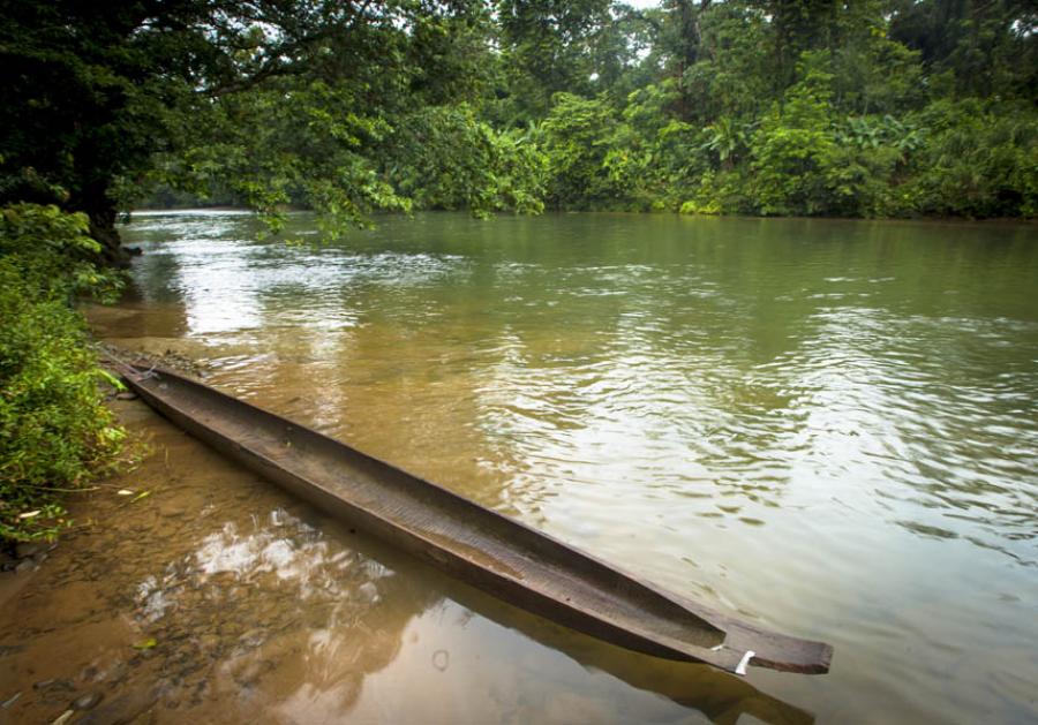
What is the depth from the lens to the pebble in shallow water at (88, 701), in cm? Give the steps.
Edges: (73, 707), (103, 695)
Real size parallel to the image plane: about 13.8 cm
Apparent size = sqrt((103 - 73)^2 + (707 - 695)^2) = 32 px
Focal length: about 590 px
Distance = focal length * real size / apparent size = 590 * 13.8 / 32 = 254.4 cm
